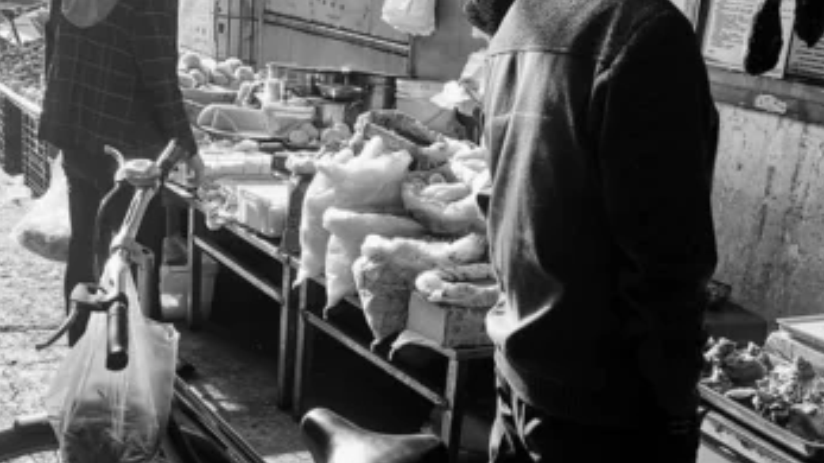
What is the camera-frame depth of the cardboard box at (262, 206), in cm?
464.5
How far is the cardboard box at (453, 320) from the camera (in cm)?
361.3
